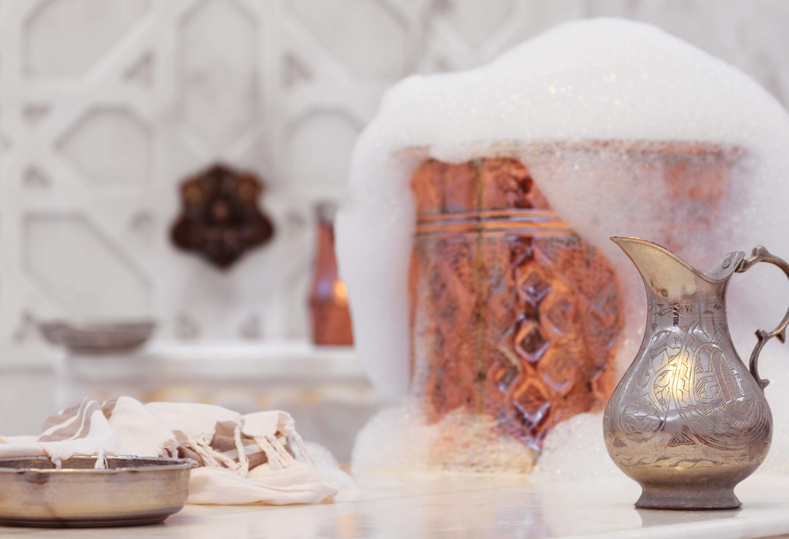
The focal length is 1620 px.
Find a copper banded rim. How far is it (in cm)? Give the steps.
Position in the image: (596, 144)
Opposite edges: (397, 151), (747, 151)
Size in pixels = 747 - 397 = 350 px
True size ≈ 32.9 cm
Depth = focal length × true size / size in pixels = 1620 × 32.9 / 350 = 152.3 cm
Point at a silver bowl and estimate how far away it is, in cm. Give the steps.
Position in the image: (98, 335)
Opposite edges: (43, 335), (150, 335)
Size in pixels = 150 - 43 = 107 px
True size ≈ 17.3 cm
Depth = focal length × true size / size in pixels = 1620 × 17.3 / 107 = 261.9 cm
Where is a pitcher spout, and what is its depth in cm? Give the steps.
Position in the image: (677, 271)
Opposite edges: (611, 240), (726, 284)
Size in pixels = √((726 - 611)² + (284 - 240)²) = 123 px
True size ≈ 9.4 cm
Depth = focal length × true size / size in pixels = 1620 × 9.4 / 123 = 123.8 cm
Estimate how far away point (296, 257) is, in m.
3.270
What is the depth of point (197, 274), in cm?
322.0
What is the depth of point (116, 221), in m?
3.159
